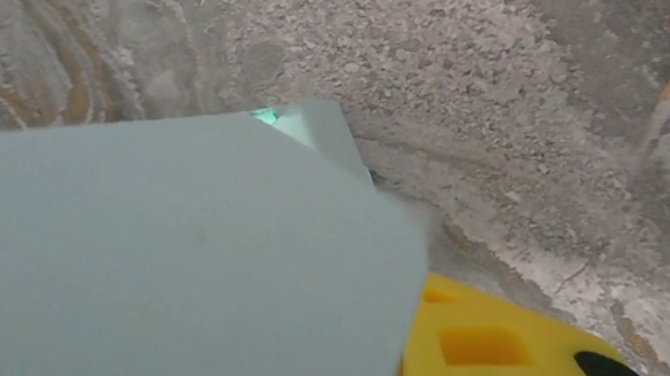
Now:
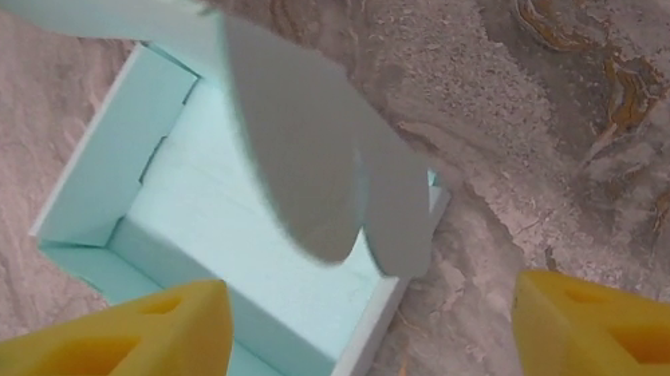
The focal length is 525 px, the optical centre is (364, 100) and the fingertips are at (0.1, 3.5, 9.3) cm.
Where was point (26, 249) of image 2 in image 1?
out of view
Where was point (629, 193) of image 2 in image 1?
out of view
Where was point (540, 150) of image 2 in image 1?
[563, 139]
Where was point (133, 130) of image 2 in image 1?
out of view
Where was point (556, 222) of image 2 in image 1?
[620, 259]
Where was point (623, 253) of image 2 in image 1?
out of view
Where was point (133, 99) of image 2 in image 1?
out of view
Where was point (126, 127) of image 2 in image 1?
out of view
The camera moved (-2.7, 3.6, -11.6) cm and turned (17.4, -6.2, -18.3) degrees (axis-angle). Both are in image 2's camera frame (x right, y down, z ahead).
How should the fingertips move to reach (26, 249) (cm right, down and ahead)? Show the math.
Match in image 1: out of view, so can't triangulate
Estimated depth ≈ 28.1 cm
Right of the camera ≈ -18.4 cm
Down from the camera ≈ 8.1 cm
From the fingertips = (right, down, depth) - fingertips = (-18.4, 8.1, 28.1) - (0.1, 3.5, 9.3) = (-18.5, 4.6, 18.8) cm
Is that point where the fingertips would close? no
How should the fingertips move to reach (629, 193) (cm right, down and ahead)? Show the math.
Match in image 1: out of view, so can't triangulate
Estimated depth ≈ 20.2 cm
Right of the camera = (x - centre x) * depth / focal length = (629 - 364) * 20.2 / 525 = 10.2 cm
Down from the camera = (y - centre y) * depth / focal length = (193 - 100) * 20.2 / 525 = 3.6 cm
From the fingertips = (right, down, depth) - fingertips = (10.2, 3.6, 20.2) - (0.1, 3.5, 9.3) = (10.1, 0.1, 10.9) cm
Is that point where the fingertips would close? no
